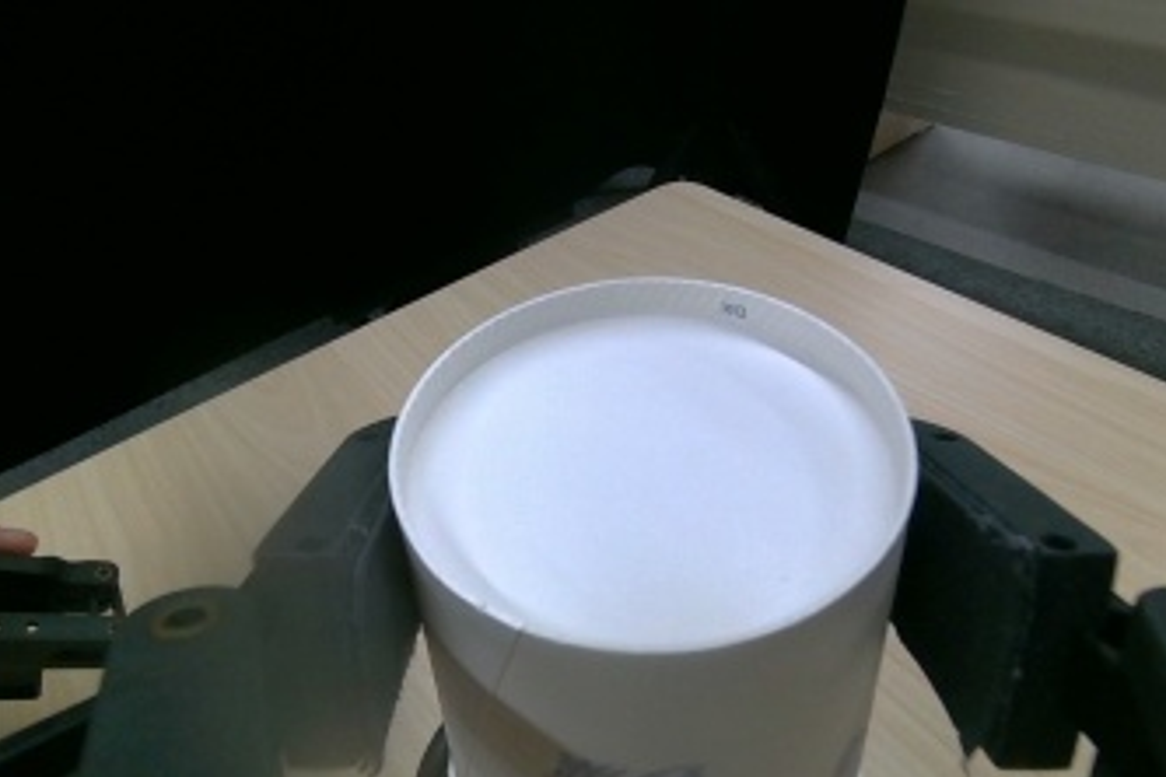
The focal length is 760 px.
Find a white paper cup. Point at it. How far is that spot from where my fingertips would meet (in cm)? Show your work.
Where the fingertips would meet: at (643, 463), depth ≈ 11.2 cm
White paper cup: at (653, 449), depth ≈ 8.4 cm
Forward = object depth - fingertip depth = 8.4 - 11.2 = -2.8 cm
Right of the fingertips ≈ -0.1 cm
Down from the fingertips ≈ -0.3 cm
Distance = √(forward² + right² + down²) = √((-2.8)² + (-0.1)² + (-0.3)²) = 2.8 cm
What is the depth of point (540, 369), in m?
0.09
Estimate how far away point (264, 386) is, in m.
0.46
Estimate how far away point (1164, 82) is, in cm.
128.3
